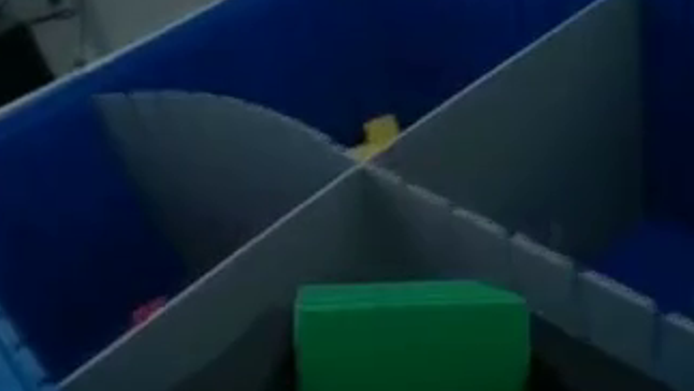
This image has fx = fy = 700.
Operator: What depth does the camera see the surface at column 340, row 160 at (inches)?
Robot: 13.6 in, roughly.
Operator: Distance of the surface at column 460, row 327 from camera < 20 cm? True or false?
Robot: true
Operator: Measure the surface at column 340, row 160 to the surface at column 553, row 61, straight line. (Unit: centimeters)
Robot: Estimated: 13.8 cm.
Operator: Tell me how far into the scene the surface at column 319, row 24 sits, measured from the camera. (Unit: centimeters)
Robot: Somewhere near 59.3 cm.
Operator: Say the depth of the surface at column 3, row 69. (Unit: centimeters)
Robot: 165.0 cm, roughly.
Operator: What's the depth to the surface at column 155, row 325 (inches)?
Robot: About 10.9 in.
